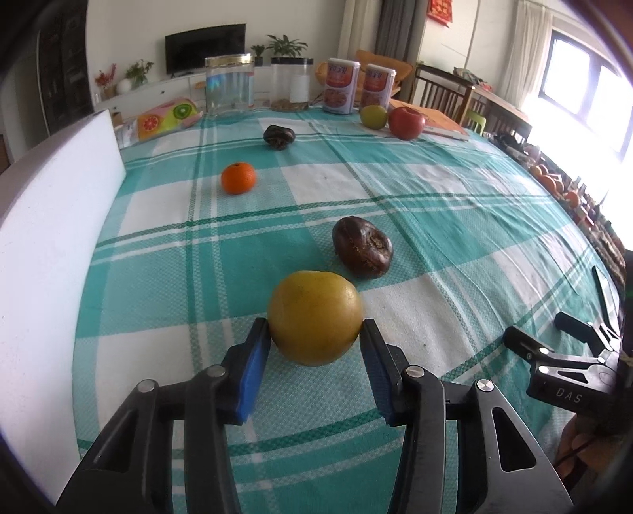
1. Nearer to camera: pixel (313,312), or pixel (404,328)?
That's pixel (313,312).
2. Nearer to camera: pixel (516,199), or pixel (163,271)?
That's pixel (163,271).
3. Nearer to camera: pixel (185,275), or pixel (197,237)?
That's pixel (185,275).
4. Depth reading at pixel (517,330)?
Roughly 134 mm from the viewpoint.
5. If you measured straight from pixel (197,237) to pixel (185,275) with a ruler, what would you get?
Close to 39 mm.
